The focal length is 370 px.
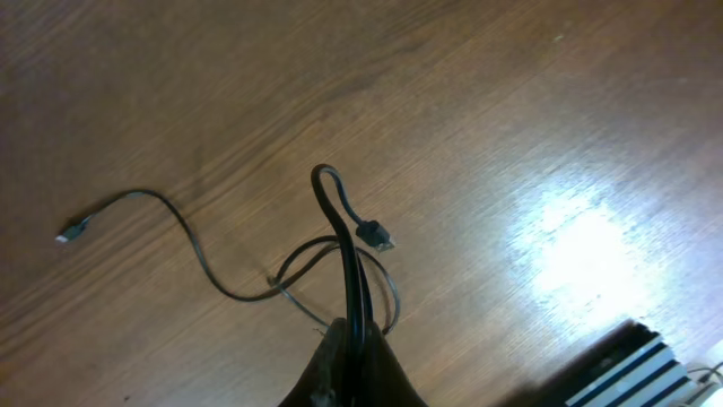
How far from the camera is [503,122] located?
0.309 metres

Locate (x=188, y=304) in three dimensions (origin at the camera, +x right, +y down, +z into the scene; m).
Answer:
(-0.147, 0.088, 0.314)

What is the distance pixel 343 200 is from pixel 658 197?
0.278 meters

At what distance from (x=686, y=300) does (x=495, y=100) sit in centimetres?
25.8

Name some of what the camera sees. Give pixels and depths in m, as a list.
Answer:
- plug (376, 235): 0.310 m

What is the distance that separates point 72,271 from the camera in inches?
12.09

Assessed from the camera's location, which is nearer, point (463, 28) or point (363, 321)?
point (363, 321)

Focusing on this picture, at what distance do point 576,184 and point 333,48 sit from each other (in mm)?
238

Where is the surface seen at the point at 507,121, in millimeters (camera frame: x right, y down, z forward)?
(126, -69, 309)

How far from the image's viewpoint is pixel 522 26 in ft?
0.990

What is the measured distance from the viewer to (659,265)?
32.9 cm

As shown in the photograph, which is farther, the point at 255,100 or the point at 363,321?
the point at 255,100

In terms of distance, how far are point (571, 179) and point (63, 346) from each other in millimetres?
463

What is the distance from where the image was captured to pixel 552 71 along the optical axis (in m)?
0.307

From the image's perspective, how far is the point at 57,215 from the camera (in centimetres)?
30.2

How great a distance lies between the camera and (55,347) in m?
0.313

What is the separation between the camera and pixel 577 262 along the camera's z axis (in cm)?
32.5

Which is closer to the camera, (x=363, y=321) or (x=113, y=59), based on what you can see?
(x=363, y=321)
